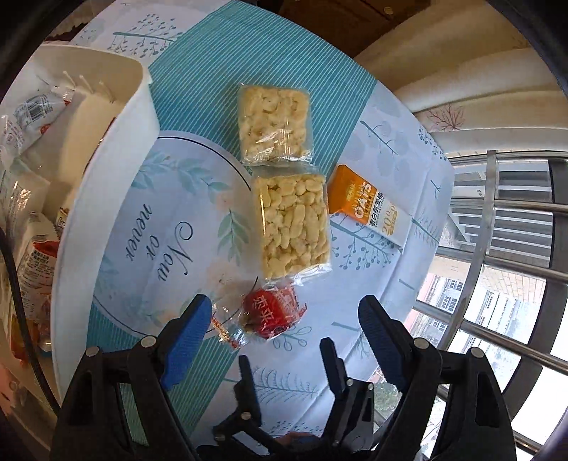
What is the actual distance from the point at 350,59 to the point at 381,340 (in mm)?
307

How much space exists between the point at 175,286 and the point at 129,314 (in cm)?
6.1

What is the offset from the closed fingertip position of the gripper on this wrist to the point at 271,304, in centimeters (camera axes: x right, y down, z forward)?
(-0.9, 2.0, 5.2)

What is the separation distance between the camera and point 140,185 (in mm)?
157

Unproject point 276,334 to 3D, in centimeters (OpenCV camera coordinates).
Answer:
(-0.6, 8.6, 18.7)

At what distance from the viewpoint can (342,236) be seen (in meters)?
0.225

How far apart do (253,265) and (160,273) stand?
0.086 meters

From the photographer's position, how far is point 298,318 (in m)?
0.188

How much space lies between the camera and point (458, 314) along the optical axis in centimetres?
26.3

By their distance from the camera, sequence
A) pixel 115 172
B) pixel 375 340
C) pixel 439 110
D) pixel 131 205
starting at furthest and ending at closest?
pixel 439 110, pixel 131 205, pixel 115 172, pixel 375 340

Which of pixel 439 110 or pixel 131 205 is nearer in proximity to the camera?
pixel 131 205

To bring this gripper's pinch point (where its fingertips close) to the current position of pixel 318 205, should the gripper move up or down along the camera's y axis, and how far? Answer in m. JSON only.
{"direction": "up", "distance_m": 0.064}

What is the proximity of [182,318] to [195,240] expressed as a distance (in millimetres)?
102

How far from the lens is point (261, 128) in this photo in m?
0.157

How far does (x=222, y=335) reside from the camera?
19.7cm

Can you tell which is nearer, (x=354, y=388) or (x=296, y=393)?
(x=354, y=388)

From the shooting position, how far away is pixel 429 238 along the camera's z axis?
0.277 m

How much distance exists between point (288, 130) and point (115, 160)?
13.3cm

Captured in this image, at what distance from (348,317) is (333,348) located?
3.18 inches

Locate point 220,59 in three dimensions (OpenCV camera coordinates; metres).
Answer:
(-0.063, -0.185, 0.159)

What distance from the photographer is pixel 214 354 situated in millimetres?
197

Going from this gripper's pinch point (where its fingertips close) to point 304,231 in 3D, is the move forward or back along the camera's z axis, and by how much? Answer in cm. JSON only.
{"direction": "forward", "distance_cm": 4.5}

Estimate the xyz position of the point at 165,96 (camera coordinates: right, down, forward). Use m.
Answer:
(-0.109, -0.135, 0.150)

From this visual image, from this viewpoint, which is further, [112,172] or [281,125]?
[281,125]

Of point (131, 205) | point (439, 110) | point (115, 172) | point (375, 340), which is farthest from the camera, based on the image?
point (439, 110)

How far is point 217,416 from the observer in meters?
0.206

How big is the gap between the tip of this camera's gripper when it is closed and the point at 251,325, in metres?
0.071
